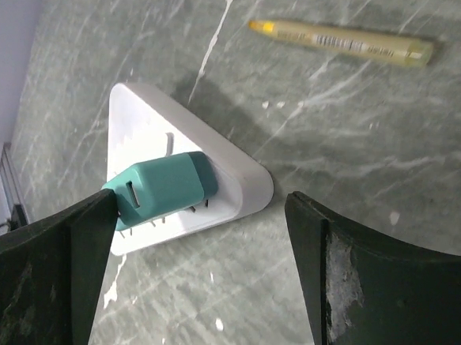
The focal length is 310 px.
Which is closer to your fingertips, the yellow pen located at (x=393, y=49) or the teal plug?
Closest is the teal plug.
